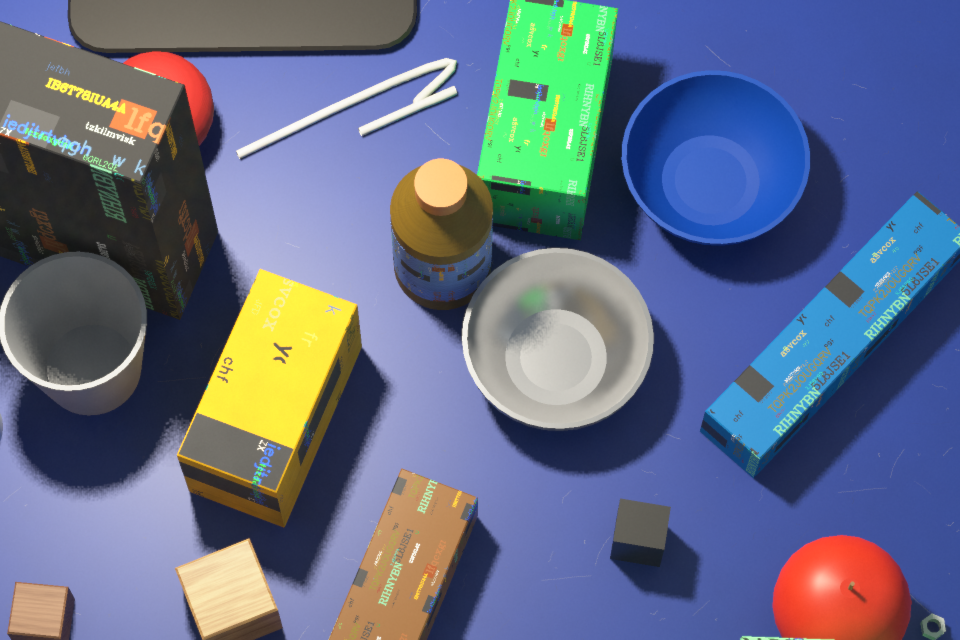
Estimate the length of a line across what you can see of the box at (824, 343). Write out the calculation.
Actual size ≈ 19.7 cm
Opposite edges: (722, 451), (946, 215)
Size in pixels = √((946 - 722)² + (451 - 215)²) = 325 px
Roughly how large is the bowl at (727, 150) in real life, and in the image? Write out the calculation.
Actual size ≈ 11.1 cm
Opposite edges: (635, 197), (797, 116)
Size in pixels = √((797 - 635)² + (197 - 116)²) = 181 px
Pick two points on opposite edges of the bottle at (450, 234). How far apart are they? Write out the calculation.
Actual size ≈ 5.8 cm
Opposite edges: (391, 234), (491, 234)
Size in pixels = 491 - 391 = 100 px
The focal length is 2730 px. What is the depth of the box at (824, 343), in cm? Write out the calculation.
Depth = focal length × actual size / size in pixels = 2730 × 19.7 / 325 = 165.5 cm
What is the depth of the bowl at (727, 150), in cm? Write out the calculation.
Depth = focal length × actual size / size in pixels = 2730 × 11.1 / 181 = 167.4 cm
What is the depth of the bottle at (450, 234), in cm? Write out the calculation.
Depth = focal length × actual size / size in pixels = 2730 × 5.8 / 100 = 158.3 cm
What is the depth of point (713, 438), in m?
1.624
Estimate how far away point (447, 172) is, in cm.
155.2
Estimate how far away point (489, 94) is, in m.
1.710
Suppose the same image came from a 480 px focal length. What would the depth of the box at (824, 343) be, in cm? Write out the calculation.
Depth = focal length × actual size / size in pixels = 480 × 19.7 / 325 = 29.1 cm
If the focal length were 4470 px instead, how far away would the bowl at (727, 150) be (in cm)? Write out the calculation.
Depth = focal length × actual size / size in pixels = 4470 × 11.1 / 181 = 274.1 cm
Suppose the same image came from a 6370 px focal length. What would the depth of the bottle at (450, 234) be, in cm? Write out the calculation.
Depth = focal length × actual size / size in pixels = 6370 × 5.8 / 100 = 369.5 cm
